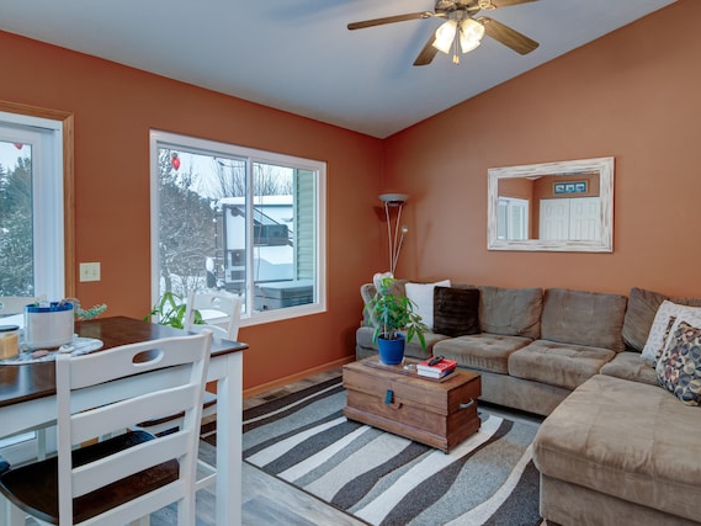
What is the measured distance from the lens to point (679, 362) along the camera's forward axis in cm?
248

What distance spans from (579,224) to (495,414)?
5.74 feet

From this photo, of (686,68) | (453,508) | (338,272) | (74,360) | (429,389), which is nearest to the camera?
(74,360)

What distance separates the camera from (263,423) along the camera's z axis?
3239 millimetres

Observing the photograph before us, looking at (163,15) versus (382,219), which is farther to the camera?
(382,219)

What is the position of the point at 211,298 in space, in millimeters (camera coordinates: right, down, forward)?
(-786, 202, 2651)

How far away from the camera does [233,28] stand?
111 inches

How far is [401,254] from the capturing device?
16.9 ft

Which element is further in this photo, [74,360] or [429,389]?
[429,389]

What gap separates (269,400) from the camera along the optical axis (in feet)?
12.1

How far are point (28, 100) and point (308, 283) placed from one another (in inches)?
102

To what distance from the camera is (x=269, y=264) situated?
4.14 metres

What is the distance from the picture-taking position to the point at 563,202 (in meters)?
3.98

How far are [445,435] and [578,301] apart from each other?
176 cm

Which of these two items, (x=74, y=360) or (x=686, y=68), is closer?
(x=74, y=360)

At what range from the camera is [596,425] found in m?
2.08

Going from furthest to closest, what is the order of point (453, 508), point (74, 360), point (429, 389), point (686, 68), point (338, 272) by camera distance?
point (338, 272) → point (686, 68) → point (429, 389) → point (453, 508) → point (74, 360)

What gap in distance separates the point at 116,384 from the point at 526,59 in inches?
153

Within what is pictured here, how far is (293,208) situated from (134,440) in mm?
2932

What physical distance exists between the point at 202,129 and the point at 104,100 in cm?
69

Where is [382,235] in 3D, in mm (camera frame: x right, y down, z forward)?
(360, -304, 5229)

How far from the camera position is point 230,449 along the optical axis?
1821 mm

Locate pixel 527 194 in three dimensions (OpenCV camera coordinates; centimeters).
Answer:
(161, -62, 420)
